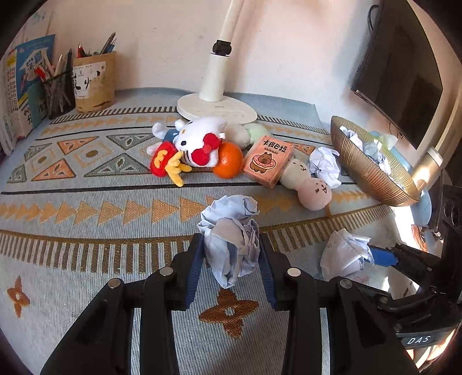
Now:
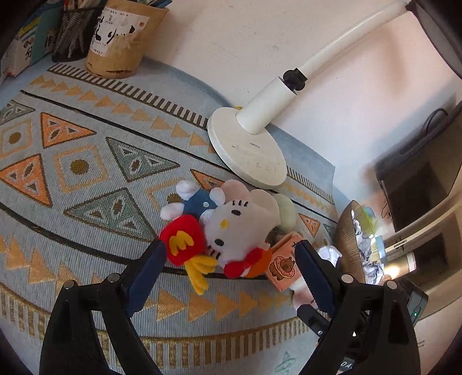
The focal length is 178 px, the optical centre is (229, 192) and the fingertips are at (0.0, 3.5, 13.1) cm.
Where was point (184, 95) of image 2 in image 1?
[155, 100]
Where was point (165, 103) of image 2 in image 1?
[142, 109]
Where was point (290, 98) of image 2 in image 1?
[225, 62]
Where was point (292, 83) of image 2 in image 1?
[220, 51]
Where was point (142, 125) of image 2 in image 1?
[129, 123]
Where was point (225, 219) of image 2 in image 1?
[184, 129]
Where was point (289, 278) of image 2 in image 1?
[272, 168]
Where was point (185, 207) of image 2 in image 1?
[161, 141]
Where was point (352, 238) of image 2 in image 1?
[345, 140]
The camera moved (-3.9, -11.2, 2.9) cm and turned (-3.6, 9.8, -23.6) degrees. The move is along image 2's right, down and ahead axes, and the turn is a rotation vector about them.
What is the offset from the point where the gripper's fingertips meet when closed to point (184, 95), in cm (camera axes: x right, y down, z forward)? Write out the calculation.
Match in image 1: (155, 100)
Lens distortion: too large to triangulate
Estimated depth ≈ 25.1 cm
Right of the camera ≈ -7.2 cm
Down from the camera ≈ -15.9 cm
From the fingertips = (right, down, depth) - fingertips = (-7.2, -15.9, 25.1) - (0.0, 3.5, 13.1) = (-7.2, -19.4, 12.0) cm
Between the fingers? no
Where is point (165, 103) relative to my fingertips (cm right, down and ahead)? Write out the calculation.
Match in image 1: (142, 109)
Lens distortion: too large to triangulate
Estimated depth ≈ 21.6 cm
Right of the camera ≈ -8.9 cm
Down from the camera ≈ -12.6 cm
From the fingertips = (right, down, depth) - fingertips = (-8.9, -12.6, 21.6) - (0.0, 3.5, 13.1) = (-8.9, -16.1, 8.5) cm
Between the fingers? no
